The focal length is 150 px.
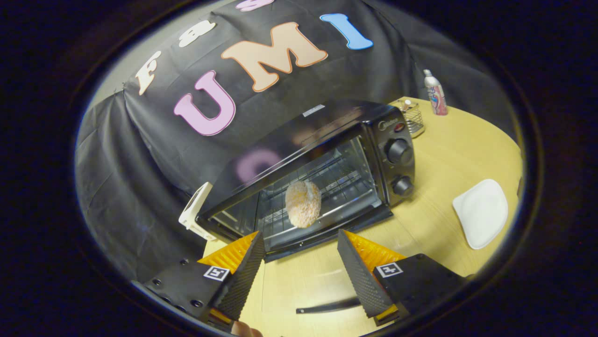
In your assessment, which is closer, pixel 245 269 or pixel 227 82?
pixel 245 269

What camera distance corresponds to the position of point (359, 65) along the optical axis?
457mm

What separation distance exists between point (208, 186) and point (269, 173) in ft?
1.47

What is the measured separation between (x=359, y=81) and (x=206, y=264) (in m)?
0.75

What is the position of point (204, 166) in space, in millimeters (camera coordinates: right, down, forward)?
(-495, -45, 663)

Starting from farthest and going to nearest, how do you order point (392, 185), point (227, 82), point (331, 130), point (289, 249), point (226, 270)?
point (227, 82) → point (289, 249) → point (392, 185) → point (331, 130) → point (226, 270)

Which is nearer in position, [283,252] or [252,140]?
[283,252]

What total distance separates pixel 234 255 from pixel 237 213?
0.15 metres

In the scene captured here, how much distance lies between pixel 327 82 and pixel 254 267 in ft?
2.18

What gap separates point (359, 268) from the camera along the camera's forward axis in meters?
0.07

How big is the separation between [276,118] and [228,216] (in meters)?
0.50

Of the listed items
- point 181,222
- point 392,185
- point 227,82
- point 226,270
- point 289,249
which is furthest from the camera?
point 227,82

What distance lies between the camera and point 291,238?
251 mm

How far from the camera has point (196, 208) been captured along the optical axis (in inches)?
14.97

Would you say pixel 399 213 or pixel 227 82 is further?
pixel 227 82

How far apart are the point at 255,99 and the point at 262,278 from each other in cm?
65.5

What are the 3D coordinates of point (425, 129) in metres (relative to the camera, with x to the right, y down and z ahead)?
(0.373, -0.155, 0.332)

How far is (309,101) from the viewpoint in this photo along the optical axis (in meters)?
0.55

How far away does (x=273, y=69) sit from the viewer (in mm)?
446

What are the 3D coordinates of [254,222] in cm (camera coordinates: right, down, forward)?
(-8.8, 10.1, 26.2)

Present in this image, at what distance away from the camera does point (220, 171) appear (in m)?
0.69

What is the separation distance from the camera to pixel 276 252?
0.805 feet

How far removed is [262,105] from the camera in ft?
1.75
